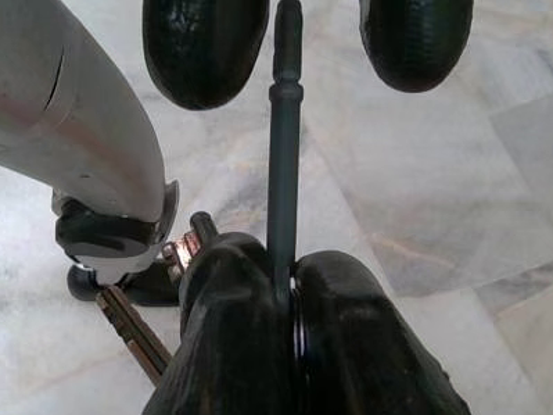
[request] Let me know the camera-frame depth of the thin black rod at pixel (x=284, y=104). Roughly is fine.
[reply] 10 cm
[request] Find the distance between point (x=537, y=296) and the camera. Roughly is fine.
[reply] 87 cm
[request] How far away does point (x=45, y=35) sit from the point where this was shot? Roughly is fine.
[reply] 26 cm
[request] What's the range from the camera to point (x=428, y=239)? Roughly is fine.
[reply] 88 cm
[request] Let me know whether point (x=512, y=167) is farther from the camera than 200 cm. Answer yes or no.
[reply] No
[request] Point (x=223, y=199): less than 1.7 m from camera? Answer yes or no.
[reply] Yes
